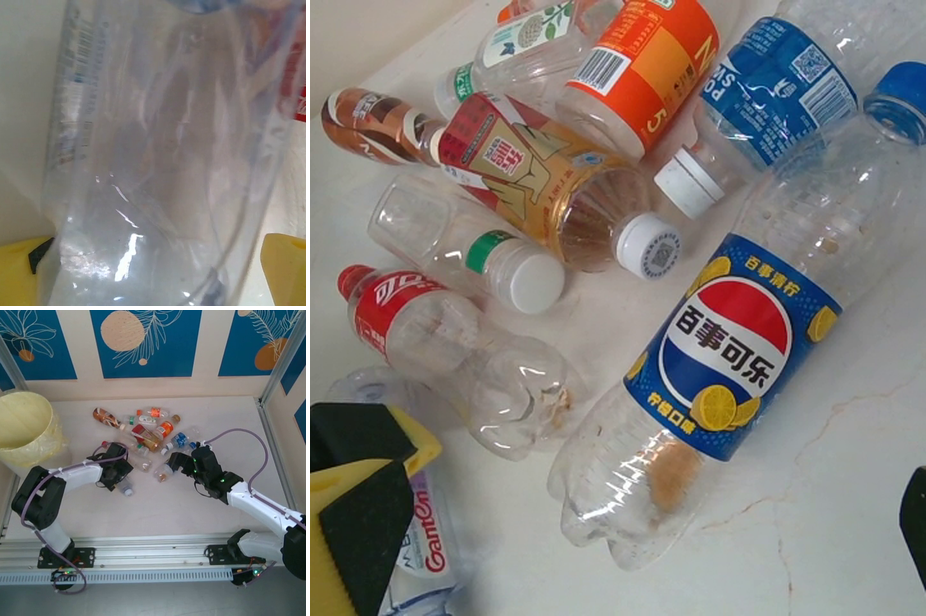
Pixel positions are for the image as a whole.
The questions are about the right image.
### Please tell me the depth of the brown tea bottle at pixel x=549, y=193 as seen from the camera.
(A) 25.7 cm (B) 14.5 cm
A

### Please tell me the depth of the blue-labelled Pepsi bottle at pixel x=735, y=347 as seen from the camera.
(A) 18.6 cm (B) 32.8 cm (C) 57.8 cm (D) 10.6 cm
A

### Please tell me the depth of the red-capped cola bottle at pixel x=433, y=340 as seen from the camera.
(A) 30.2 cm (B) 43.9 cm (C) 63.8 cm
A

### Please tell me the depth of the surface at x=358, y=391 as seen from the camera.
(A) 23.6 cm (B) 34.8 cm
B

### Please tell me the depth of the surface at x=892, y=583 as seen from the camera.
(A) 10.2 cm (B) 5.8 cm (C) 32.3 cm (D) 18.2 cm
D

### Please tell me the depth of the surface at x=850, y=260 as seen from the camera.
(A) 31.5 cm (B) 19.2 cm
B

